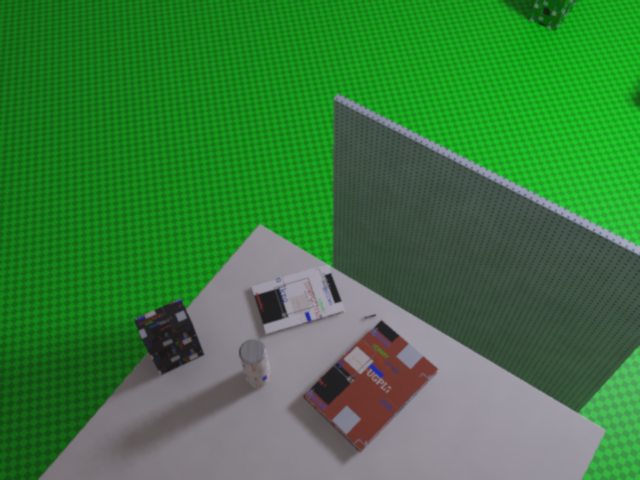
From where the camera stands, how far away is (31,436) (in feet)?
7.640

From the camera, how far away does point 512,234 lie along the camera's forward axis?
68.14 inches

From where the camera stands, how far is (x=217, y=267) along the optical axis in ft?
8.666

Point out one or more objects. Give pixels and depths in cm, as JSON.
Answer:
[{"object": "box", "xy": [169, 336], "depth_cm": 141.4}, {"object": "book", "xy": [297, 299], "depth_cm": 160.8}]

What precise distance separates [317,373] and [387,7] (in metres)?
2.273

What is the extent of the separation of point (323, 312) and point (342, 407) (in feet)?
0.721

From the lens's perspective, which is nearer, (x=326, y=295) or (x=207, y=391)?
(x=207, y=391)

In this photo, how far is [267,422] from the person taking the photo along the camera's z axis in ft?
4.842

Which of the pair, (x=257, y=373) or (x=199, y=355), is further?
(x=199, y=355)

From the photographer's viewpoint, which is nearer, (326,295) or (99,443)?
(99,443)

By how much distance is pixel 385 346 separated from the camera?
60.45 inches

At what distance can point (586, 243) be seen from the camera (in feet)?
5.235

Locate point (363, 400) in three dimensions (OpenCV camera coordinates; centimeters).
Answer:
(8.8, 32.3, 147.5)

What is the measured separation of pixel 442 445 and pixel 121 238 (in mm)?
1649

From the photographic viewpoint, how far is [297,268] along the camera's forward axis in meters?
1.660

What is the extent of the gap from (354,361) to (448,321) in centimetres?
80.1

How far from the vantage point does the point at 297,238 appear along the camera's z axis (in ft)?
8.862

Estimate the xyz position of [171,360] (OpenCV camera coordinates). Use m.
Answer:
(-0.304, 0.247, 1.499)
